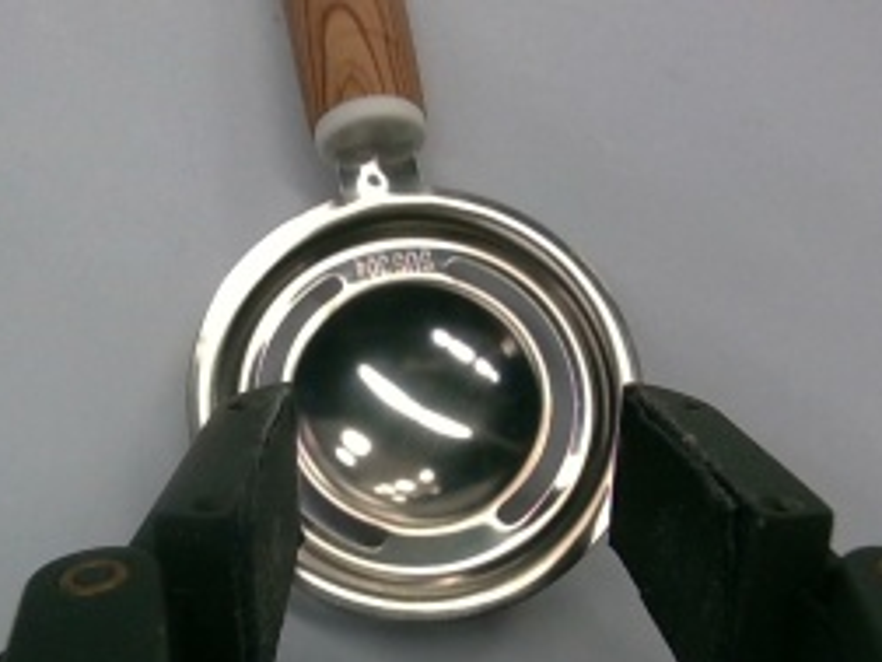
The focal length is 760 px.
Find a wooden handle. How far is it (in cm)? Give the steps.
Location: (358, 68)
Endpoints: (299, 64), (409, 43)
Size in the image = sqrt((409 - 299)^2 + (64 - 43)^2) = 112 px
Physical size: about 2.0 cm
Depth = focal length * physical size / size in the image = 760 * 2.0 / 112 = 13.6 cm
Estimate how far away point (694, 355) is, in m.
0.145
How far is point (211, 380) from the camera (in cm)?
11.1
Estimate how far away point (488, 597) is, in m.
0.121
